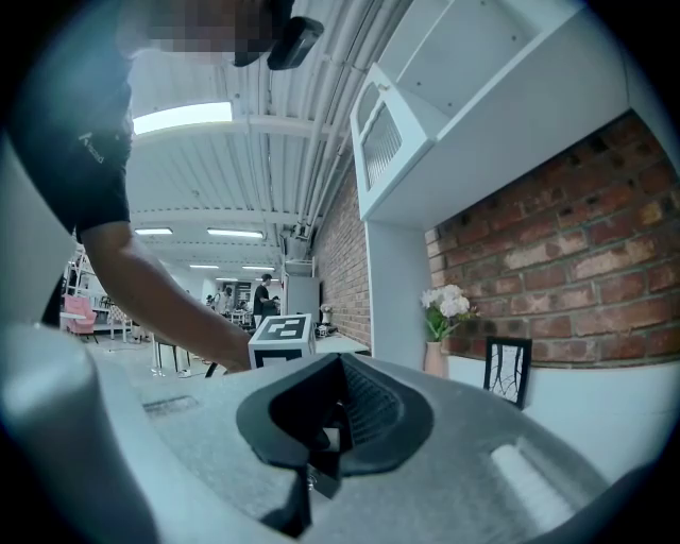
Report the depth value at the spot at pixel column 243, row 194. Answer in meters.
2.54
Looking at this photo, is the spot at pixel column 302, row 220 or the spot at pixel column 337, row 300 farther from where the picture was taken?
spot at pixel column 302, row 220
Looking at this photo, what's the depth of the spot at pixel column 448, row 274, in meters?
0.53
How far away from the viewer does the spot at pixel column 258, row 273 sit, in meters?
4.37
Is the separation between the spot at pixel column 313, row 190 and the camera under 4.8 m?
yes
